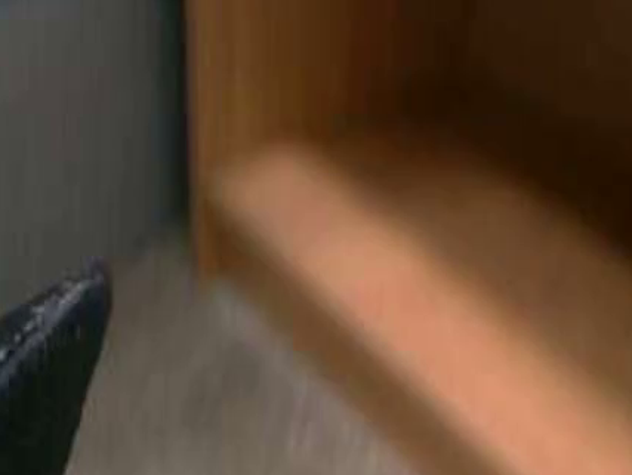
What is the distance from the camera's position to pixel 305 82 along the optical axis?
0.61m

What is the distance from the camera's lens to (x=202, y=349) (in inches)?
20.03

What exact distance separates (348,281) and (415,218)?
8.1cm

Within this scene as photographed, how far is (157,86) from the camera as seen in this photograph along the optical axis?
0.59 metres

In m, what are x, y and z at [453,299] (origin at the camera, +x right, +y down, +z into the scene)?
(0.094, 0.032, 0.491)

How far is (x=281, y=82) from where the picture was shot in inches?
23.34

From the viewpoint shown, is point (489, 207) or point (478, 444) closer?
point (478, 444)

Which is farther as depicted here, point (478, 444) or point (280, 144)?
point (280, 144)

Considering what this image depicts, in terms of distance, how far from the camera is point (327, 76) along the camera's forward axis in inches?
24.27

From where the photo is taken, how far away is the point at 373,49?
2.091 ft

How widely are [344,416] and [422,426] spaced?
5.8 cm

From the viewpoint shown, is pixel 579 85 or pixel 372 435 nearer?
pixel 372 435

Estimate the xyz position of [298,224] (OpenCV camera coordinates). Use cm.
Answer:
(-1.3, -0.8, 52.2)

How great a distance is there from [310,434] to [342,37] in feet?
0.88

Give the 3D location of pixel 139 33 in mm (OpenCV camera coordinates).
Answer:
(-134, -117, 564)

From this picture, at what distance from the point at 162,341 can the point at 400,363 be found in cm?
17.0

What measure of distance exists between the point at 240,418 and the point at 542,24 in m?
0.38

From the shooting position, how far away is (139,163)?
604 millimetres

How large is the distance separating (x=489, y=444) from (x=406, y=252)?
13.1 centimetres

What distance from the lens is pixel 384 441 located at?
1.557 ft

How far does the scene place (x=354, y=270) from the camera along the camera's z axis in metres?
0.50
